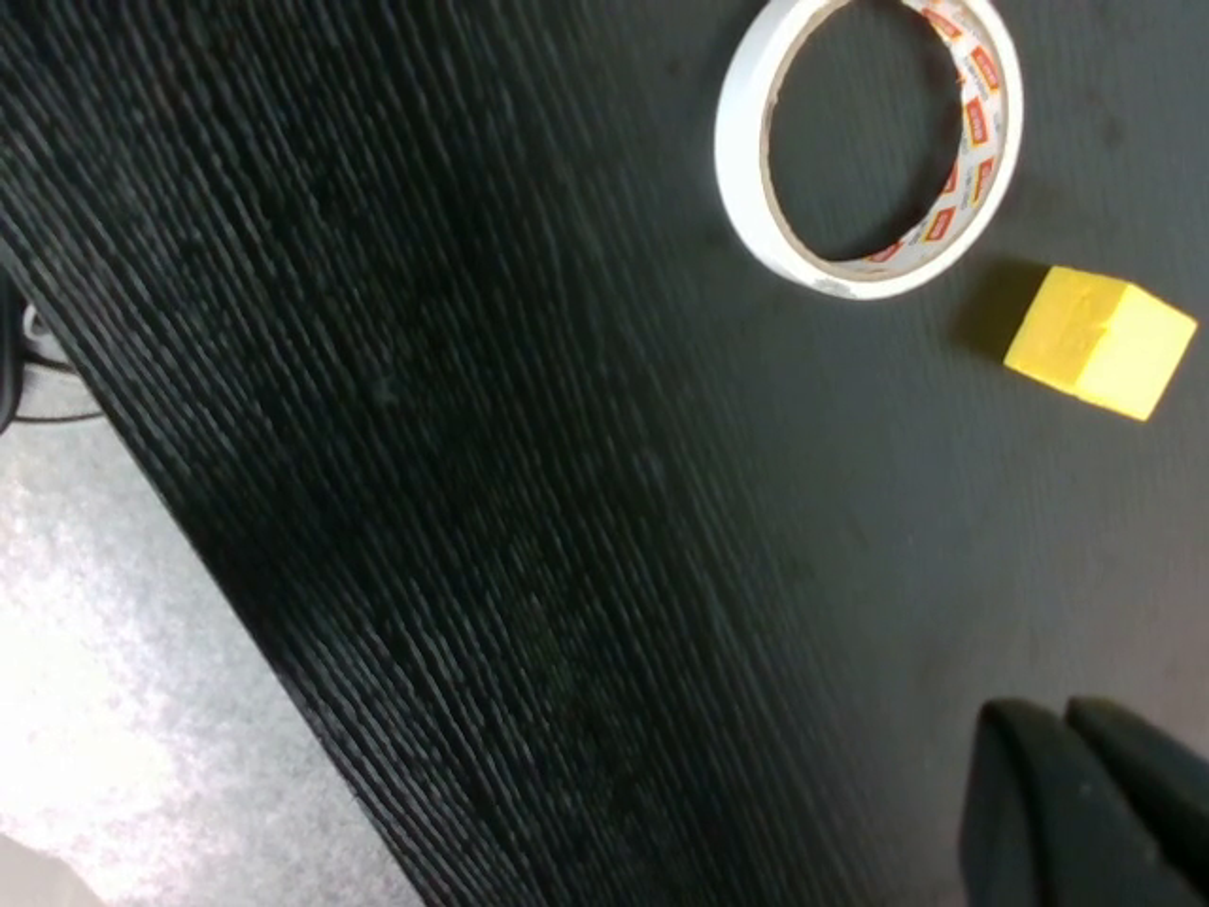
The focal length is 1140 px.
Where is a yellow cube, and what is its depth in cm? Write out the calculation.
Pixel: (1098, 339)
Opposite edges: (1074, 395), (1130, 282)
Size in pixels = √((1130 - 1074)² + (395 - 282)²) = 126 px
Physical size ≈ 4.1 cm
Distance = focal length × physical size / size in pixels = 1140 × 4.1 / 126 = 37.1 cm
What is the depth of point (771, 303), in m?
0.374
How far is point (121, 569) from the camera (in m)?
0.983
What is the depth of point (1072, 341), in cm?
39.8
